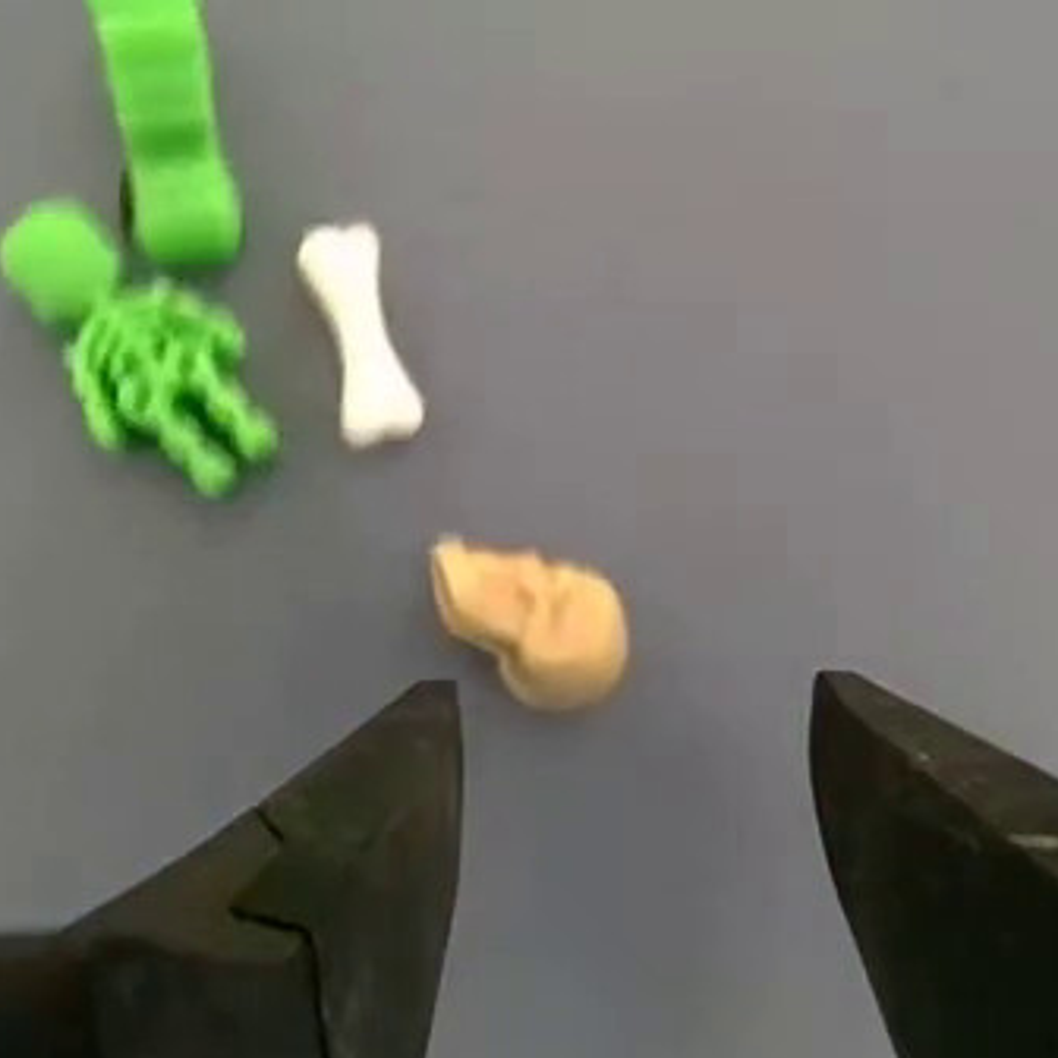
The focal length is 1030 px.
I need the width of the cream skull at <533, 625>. About 0.9 inches.
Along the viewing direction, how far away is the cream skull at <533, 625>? About 4.5 inches.
